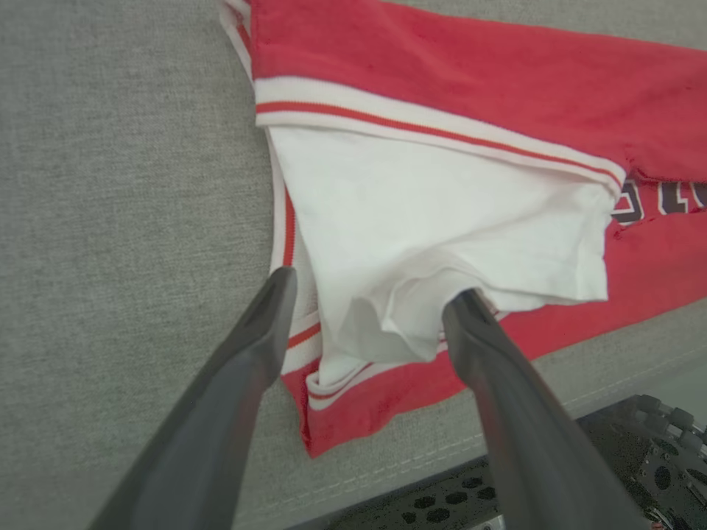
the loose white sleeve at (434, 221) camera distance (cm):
15
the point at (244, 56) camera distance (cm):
15
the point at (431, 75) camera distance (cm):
16
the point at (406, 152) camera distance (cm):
15
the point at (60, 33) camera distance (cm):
13
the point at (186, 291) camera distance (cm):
14
